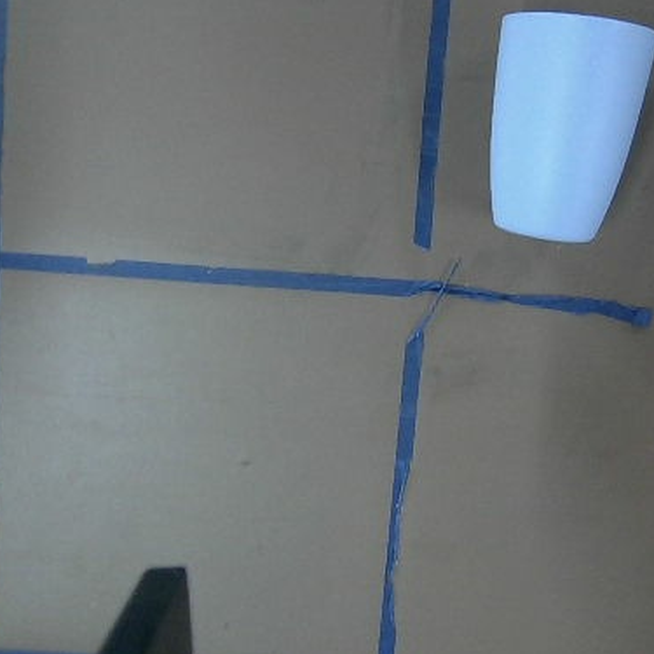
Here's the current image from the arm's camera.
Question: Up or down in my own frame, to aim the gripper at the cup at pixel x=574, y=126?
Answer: up

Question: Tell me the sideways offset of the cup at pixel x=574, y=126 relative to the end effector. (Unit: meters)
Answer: right 0.086m

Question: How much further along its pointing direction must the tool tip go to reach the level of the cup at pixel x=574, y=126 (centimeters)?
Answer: 25.0cm

